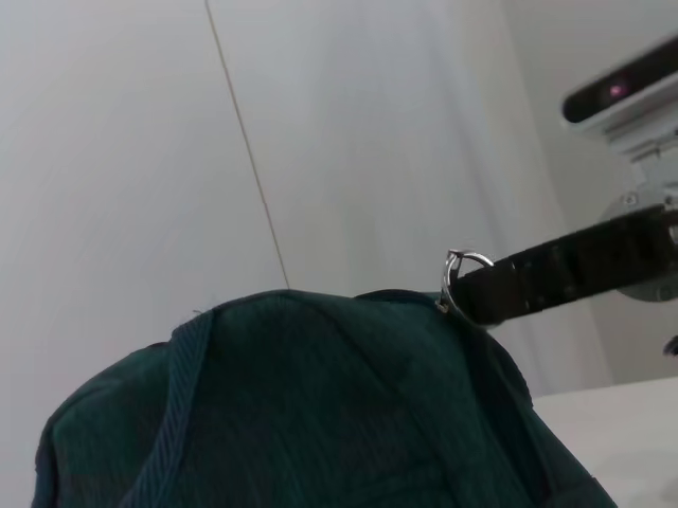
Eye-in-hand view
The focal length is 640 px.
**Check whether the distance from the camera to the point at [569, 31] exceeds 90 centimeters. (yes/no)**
Yes

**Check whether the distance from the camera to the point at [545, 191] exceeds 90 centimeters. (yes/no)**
Yes

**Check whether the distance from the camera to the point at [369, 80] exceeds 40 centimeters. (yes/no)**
Yes

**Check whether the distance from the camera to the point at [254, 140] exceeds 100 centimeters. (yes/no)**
No

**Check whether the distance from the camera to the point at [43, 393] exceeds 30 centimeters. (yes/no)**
Yes

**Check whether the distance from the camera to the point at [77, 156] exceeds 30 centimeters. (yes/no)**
Yes

